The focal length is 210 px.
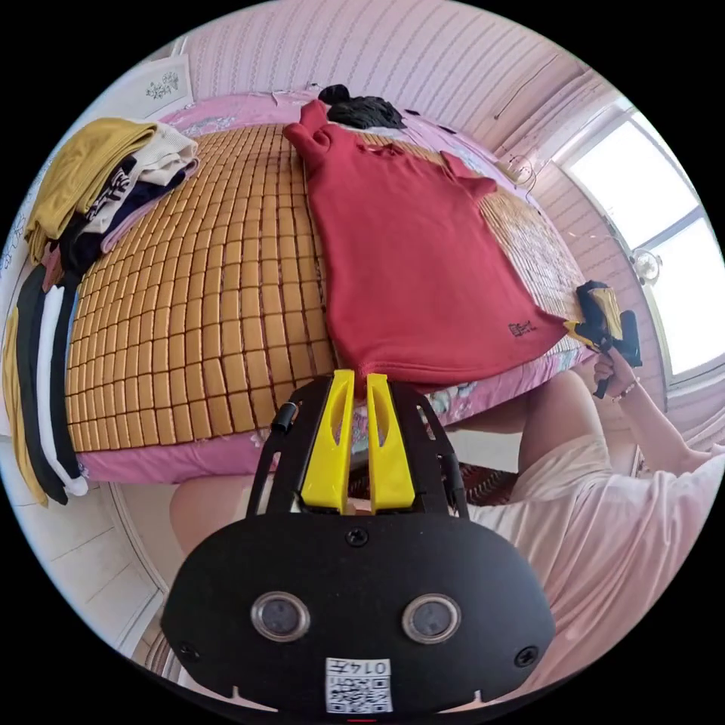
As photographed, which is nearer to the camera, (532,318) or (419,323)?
(419,323)

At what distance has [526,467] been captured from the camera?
1.015ft

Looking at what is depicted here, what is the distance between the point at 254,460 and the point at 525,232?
954 mm

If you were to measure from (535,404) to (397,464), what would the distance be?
51.2cm

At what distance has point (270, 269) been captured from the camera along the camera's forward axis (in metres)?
0.224

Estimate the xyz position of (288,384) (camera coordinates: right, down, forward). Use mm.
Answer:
(-78, 15, 205)

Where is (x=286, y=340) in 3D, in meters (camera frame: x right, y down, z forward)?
(-0.084, -0.031, 0.214)

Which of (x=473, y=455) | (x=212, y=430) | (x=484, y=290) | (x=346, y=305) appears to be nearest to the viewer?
(x=212, y=430)

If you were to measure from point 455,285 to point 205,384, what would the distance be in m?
0.352

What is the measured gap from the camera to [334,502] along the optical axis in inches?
2.34

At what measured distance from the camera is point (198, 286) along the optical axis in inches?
7.62

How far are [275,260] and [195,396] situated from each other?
18.1 cm

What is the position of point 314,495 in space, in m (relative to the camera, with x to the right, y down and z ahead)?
(-0.017, 0.040, 0.061)

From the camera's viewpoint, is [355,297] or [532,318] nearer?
[355,297]

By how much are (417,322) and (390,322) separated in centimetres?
3.7

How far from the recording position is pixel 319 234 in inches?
10.01

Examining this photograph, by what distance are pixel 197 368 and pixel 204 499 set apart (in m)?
0.142

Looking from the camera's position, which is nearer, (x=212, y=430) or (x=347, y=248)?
(x=212, y=430)

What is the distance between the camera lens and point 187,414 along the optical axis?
166 mm

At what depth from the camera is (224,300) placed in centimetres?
19.9

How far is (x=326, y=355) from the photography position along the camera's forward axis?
0.225m

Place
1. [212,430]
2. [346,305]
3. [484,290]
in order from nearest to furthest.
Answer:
[212,430], [346,305], [484,290]

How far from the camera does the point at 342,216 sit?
10.45 inches
